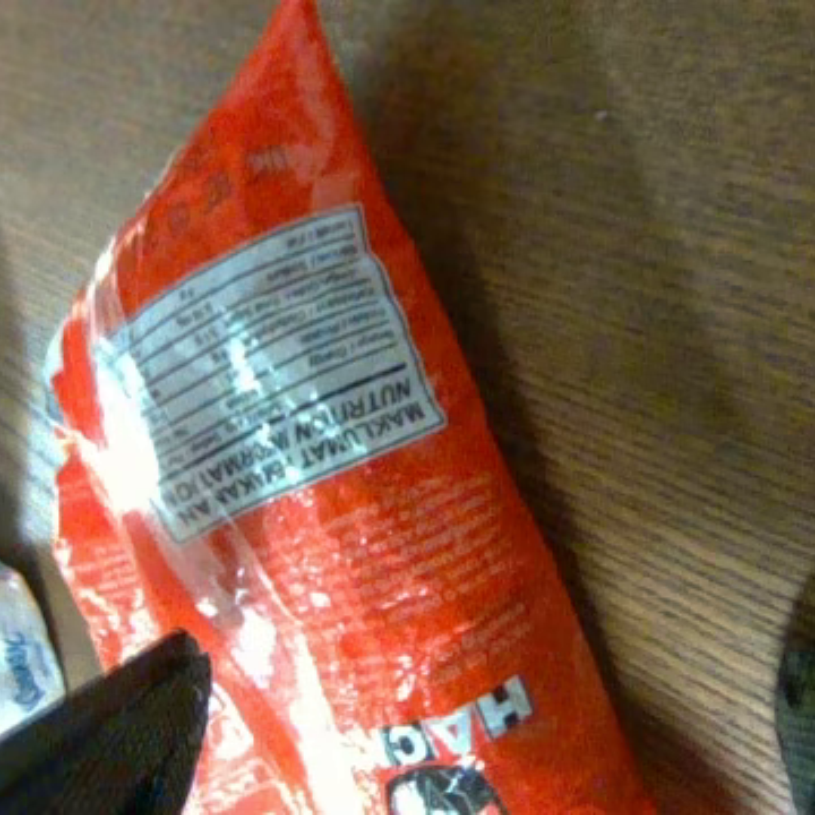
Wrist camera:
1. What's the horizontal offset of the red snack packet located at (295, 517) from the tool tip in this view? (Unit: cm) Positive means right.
-2.4
